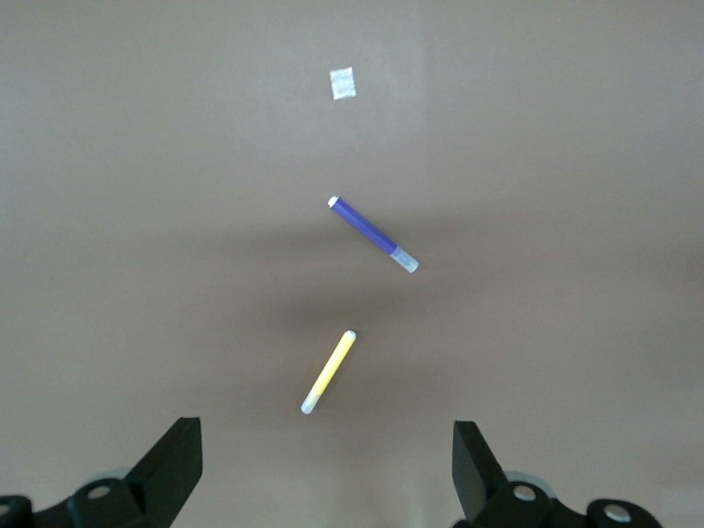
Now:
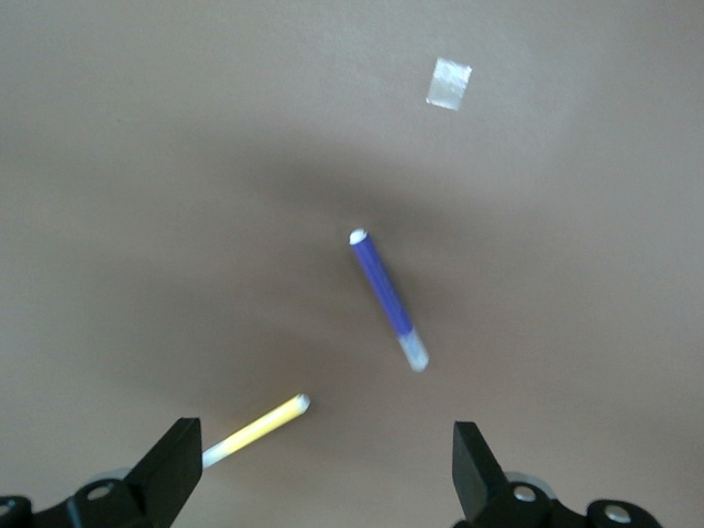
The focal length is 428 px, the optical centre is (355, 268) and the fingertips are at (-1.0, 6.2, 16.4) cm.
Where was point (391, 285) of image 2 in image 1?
[369, 223]
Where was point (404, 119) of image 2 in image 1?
[326, 116]
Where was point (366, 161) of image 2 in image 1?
[316, 152]
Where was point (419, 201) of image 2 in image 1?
[360, 161]
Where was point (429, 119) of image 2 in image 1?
[341, 109]
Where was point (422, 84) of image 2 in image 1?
[327, 90]
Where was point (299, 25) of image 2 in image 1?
[241, 92]
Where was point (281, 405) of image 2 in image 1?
[338, 343]
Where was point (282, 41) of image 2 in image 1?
[235, 105]
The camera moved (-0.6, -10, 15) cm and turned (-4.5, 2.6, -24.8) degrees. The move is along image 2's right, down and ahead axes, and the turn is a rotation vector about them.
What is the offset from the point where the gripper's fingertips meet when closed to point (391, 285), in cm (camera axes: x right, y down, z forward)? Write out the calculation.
Match in image 1: (369, 223)
Lens distortion: small
Corrected for the turn = (369, 223) rotated by (4.5, -2.6, 24.8) degrees = (375, 196)
Disparity in y = 196 - 285 = -89 px
Pixels from centre = 196 - 268 = -72 px
Depth = (focal length * move down - pixels from centre * move ahead) / disparity = (428 * (-10) - (-72) * 15) / (-89) = (-4280 - (-1080)) / (-89) = -3200 / (-89) = 36.0 cm
Right of the camera = (x - centre x) * depth / focal length = (391 - 355) * 36.0 / 428 = 3.0 cm
Down from the camera = (y - centre y) * depth / focal length = (285 - 268) * 36.0 / 428 = 1.4 cm
Offset = (right, down, depth) - fingertips = (3.0, 1.4, 36.0) - (-1.0, 6.2, 16.4) = (4.0, -4.8, 19.6) cm
Between the fingers? no
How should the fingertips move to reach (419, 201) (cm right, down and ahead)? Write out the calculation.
Match in image 1: (360, 161)
Lens distortion: small
Corrected for the turn = (360, 161) rotated by (4.5, -2.6, 24.8) degrees = (394, 134)
Disparity in y = 134 - 201 = -67 px
Pixels from centre = 134 - 268 = -134 px
Depth = (focal length * move down - pixels from centre * move ahead) / disparity = (428 * (-10) - (-134) * 15) / (-67) = (-4280 - (-2010)) / (-67) = -2270 / (-67) = 33.9 cm
Right of the camera = (x - centre x) * depth / focal length = (419 - 355) * 33.9 / 428 = 5.1 cm
Down from the camera = (y - centre y) * depth / focal length = (201 - 268) * 33.9 / 428 = -5.3 cm
Offset = (right, down, depth) - fingertips = (5.1, -5.3, 33.9) - (-1.0, 6.2, 16.4) = (6.1, -11.5, 17.5) cm
Between the fingers? no
